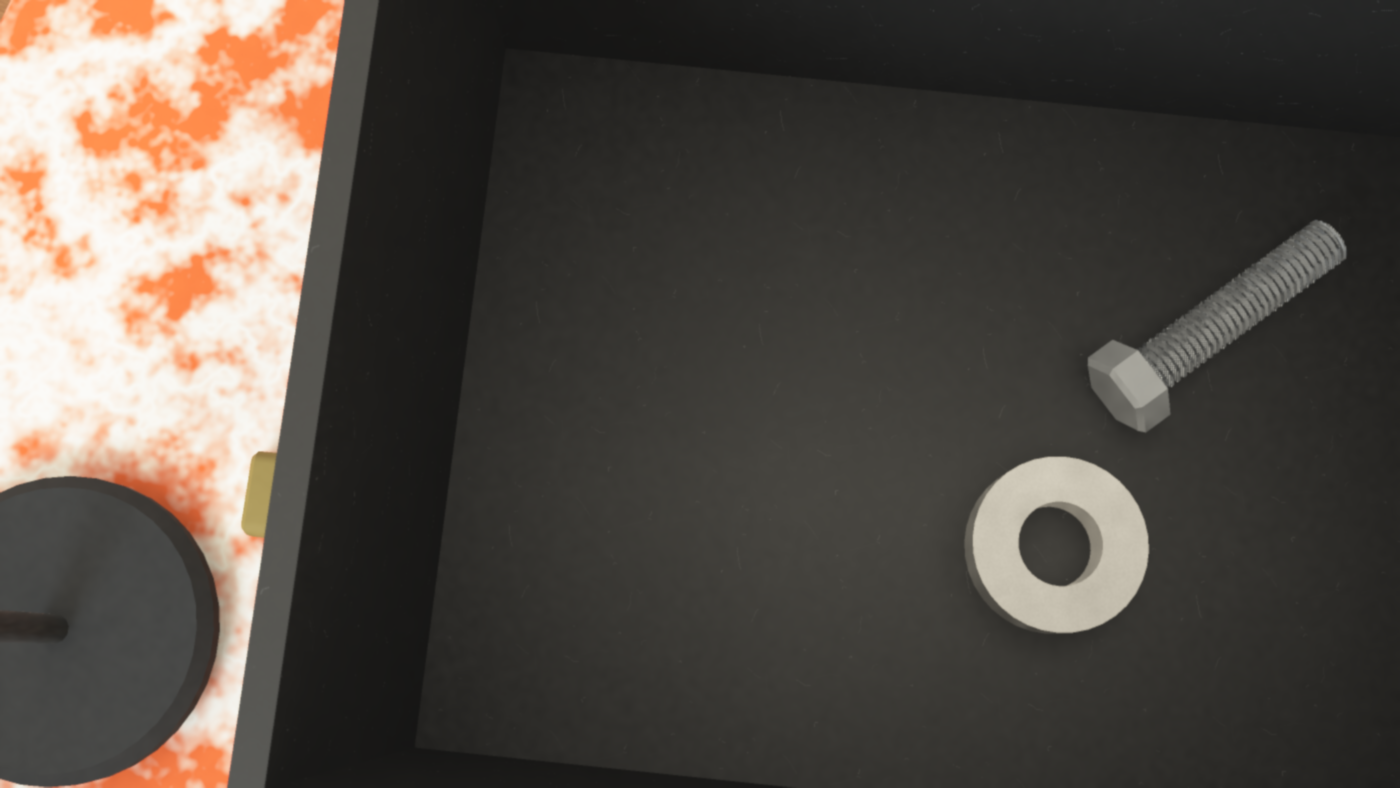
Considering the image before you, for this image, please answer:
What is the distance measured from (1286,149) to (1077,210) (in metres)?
0.090

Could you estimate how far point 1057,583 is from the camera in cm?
62.1

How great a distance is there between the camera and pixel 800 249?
64.3 cm

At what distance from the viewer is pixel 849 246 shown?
2.110ft

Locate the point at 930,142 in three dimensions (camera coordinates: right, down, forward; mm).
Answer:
(94, -102, 651)

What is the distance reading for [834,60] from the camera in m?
0.633

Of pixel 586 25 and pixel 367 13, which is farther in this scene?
pixel 586 25

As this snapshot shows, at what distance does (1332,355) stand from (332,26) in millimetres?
426

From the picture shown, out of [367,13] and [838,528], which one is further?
[838,528]

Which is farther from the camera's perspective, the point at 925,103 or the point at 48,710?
the point at 925,103

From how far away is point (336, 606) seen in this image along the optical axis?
454mm

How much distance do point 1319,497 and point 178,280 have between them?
460mm

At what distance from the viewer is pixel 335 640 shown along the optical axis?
45.7cm

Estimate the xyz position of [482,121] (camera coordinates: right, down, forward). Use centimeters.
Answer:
(-8.4, -10.5, 61.8)

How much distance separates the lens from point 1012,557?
23.75 inches

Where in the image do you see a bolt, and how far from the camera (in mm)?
(1209, 327), 614 mm

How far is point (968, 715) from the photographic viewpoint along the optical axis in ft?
2.008

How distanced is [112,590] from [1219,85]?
1.523 feet
